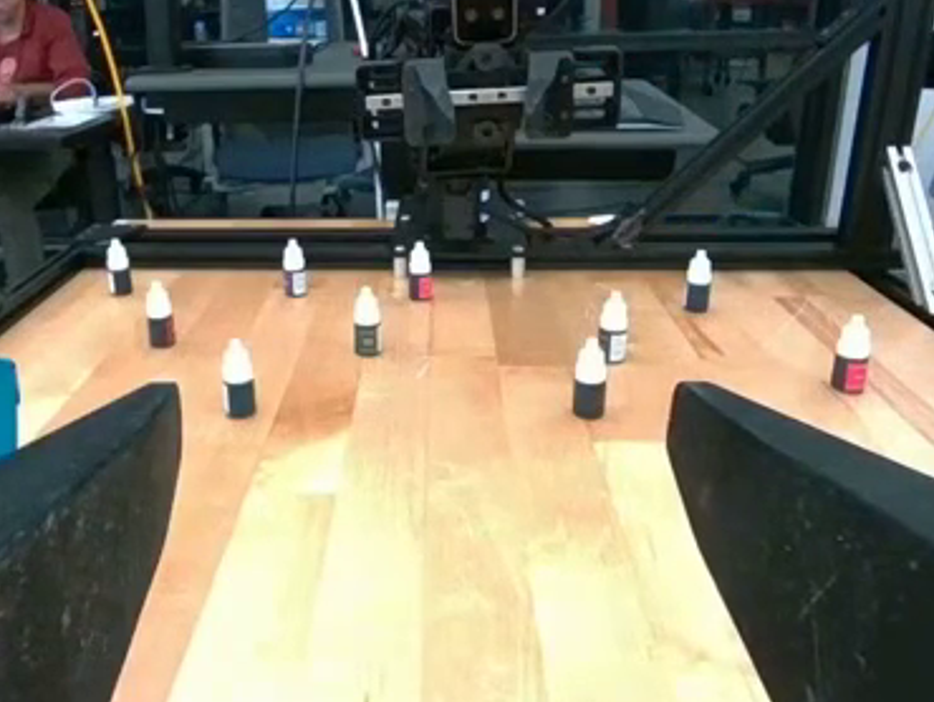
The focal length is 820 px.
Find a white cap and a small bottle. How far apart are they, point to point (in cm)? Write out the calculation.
White cap: at (160, 306), depth ≈ 61.0 cm
Small bottle: at (849, 372), depth ≈ 51.1 cm
Difference in the image plane ≈ 45.9 cm
Depth difference = 61.0 − 51.1 = 9.9 cm
Total distance = √(difference in the image plane² + depth difference²) = √(45.9² + 9.9²) = 47.0 cm
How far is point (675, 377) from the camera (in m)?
0.540
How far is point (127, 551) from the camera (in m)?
0.088
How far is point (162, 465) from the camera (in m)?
0.098
